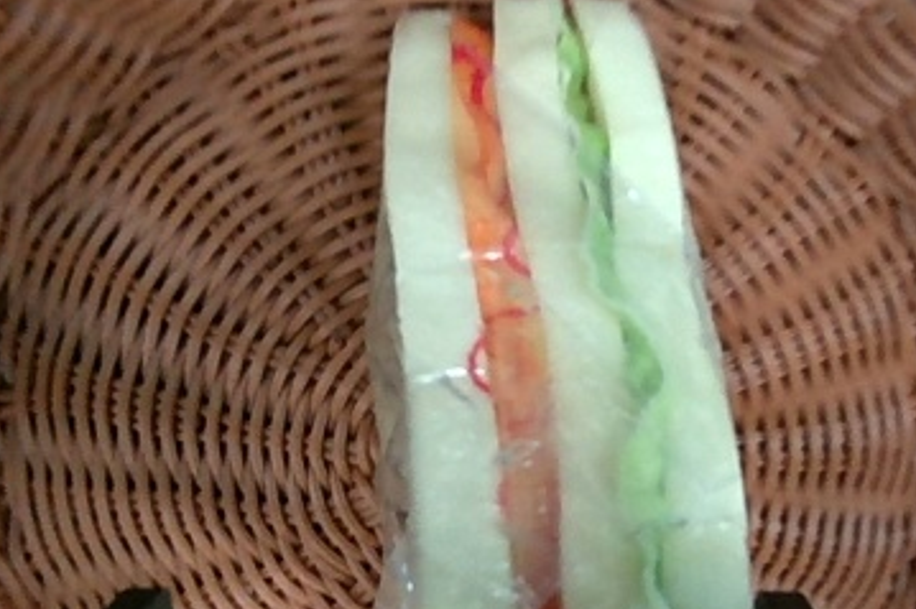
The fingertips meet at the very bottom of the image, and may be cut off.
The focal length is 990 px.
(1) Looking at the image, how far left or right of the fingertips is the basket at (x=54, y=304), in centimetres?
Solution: 9.5 cm to the left
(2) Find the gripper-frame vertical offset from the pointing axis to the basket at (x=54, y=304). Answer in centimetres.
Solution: 4.0 cm up
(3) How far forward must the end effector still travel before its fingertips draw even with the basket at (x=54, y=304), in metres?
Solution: 0.061 m
